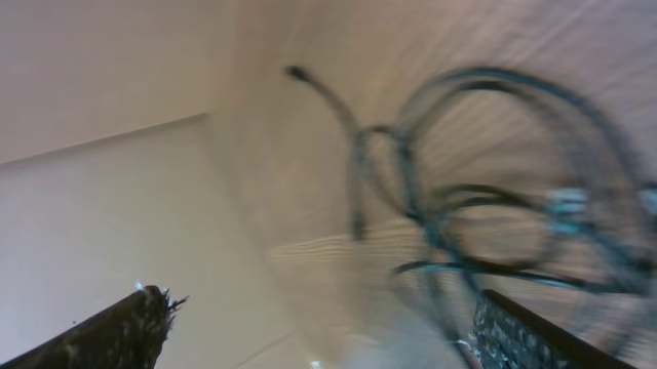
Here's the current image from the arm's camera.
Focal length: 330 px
- distance camera the surface at (377, 218)
In centimeters, please. Round it.
- ~35 cm
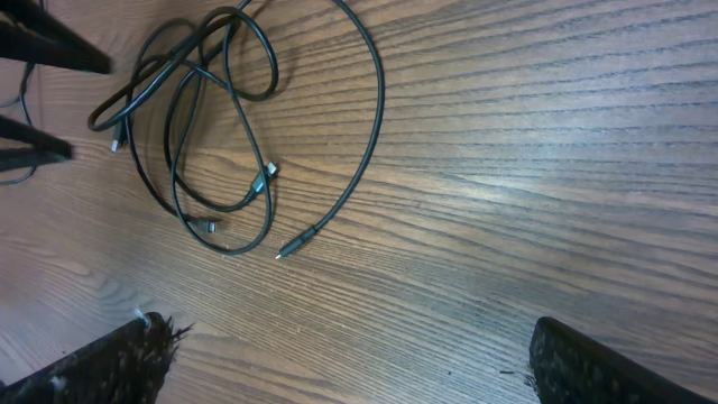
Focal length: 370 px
- distance camera the surface at (562, 129)
In centimeters, please. Round it.
- ~19 cm
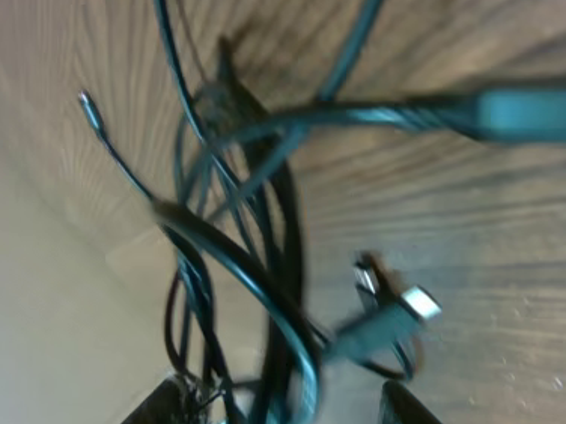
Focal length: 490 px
- distance camera the surface at (419, 98)
In centimeters, please. Round it.
- ~15 cm
